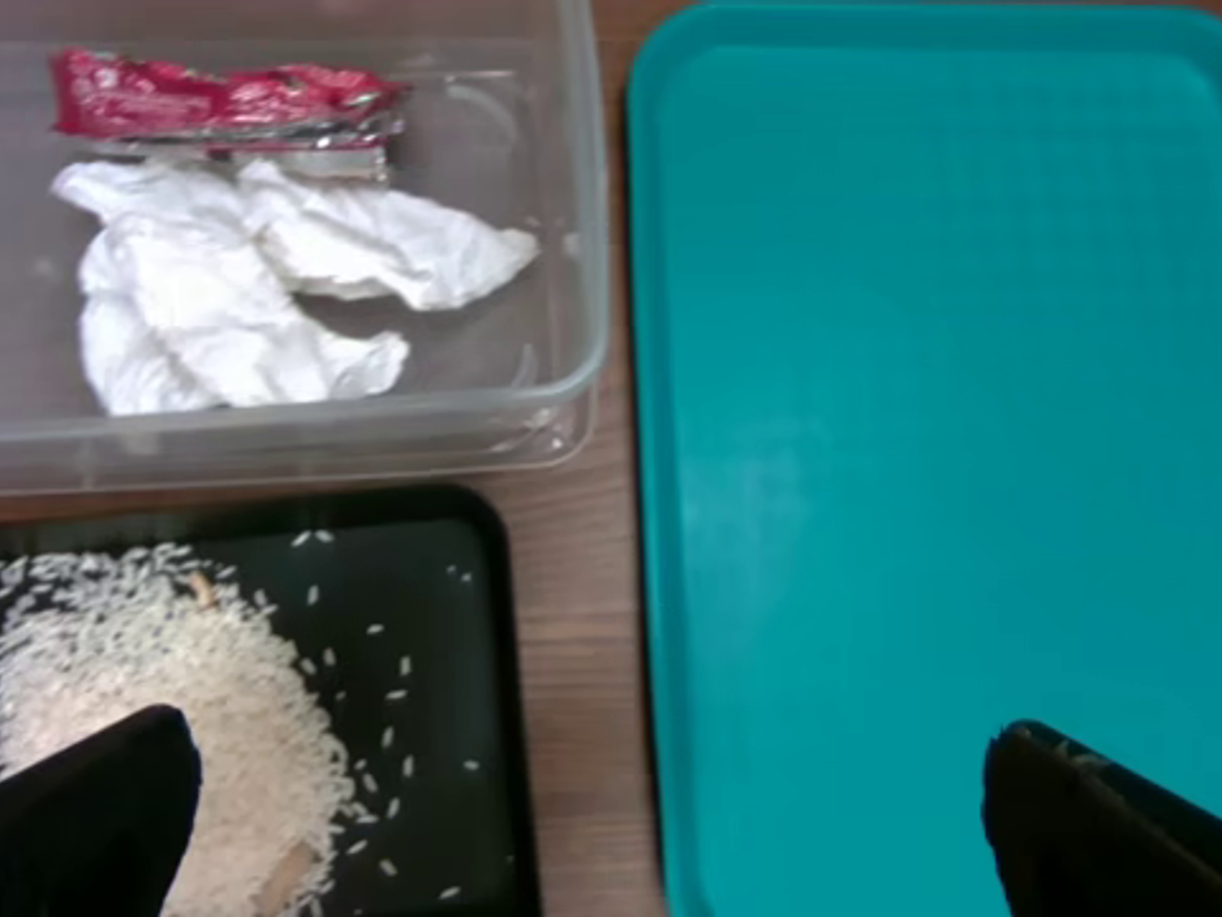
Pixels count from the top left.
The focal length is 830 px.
What does the white tissue at 357,240 measure across? Answer in a sentence.

The white tissue at 357,240 is roughly 4.2 cm across.

What size is the white tissue at 357,240 along its longest edge? Answer in a sentence.

The actual length of the white tissue at 357,240 is close to 9.8 cm.

The white tissue at 357,240 is how far from the camera? Answer in a sentence.

The image puts the white tissue at 357,240 at a depth of 30.4 cm.

Give me the depth of the black tray at 408,571. Answer in a sentence.

The distance from the camera to the black tray at 408,571 is 32.8 cm.

